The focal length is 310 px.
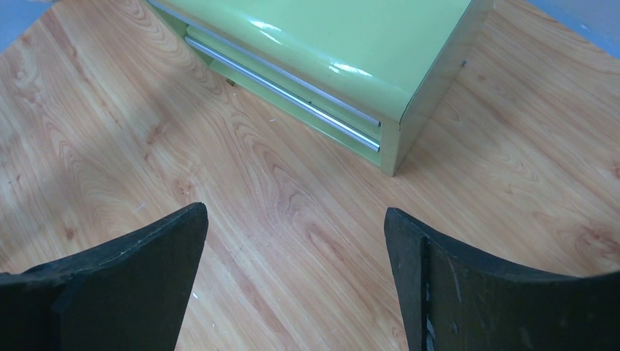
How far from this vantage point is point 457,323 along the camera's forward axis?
74mm

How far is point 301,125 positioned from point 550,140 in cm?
25.6

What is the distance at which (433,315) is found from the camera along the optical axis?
89 millimetres

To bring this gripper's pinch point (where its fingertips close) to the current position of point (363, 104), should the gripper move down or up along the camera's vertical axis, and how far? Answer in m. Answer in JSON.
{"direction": "up", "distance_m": 0.057}

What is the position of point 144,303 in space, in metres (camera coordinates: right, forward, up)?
(-0.049, 0.094, -0.039)

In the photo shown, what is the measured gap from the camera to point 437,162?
1.069 ft

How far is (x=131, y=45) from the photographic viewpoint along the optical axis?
0.450 metres

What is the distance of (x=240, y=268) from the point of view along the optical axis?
1.137 ft

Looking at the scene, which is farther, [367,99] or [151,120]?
[151,120]

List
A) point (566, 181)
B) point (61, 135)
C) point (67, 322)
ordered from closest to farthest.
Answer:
1. point (67, 322)
2. point (566, 181)
3. point (61, 135)

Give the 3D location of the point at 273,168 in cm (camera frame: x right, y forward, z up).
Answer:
(-3.8, 36.3, 0.6)

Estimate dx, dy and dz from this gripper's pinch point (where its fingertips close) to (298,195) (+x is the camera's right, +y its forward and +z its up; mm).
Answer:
(-3, 201, -6)

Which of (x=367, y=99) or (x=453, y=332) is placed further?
(x=367, y=99)

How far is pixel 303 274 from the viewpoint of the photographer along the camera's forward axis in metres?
0.331

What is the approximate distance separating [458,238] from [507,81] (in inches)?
6.86

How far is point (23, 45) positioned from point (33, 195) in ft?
0.840

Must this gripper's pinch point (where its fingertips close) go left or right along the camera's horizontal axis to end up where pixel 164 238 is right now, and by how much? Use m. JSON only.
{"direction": "left", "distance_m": 0.043}

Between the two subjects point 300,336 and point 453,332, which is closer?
point 453,332

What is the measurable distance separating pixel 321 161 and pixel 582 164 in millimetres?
254

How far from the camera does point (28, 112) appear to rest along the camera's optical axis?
465 mm

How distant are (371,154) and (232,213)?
17.0 cm

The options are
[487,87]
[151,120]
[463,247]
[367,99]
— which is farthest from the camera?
[151,120]

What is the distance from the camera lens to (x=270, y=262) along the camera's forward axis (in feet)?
1.118

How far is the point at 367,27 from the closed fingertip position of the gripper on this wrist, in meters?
0.104

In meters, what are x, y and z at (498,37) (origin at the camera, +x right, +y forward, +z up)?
(0.209, 0.340, 0.149)

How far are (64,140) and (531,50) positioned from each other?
1.961 ft

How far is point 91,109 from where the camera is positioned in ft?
1.444
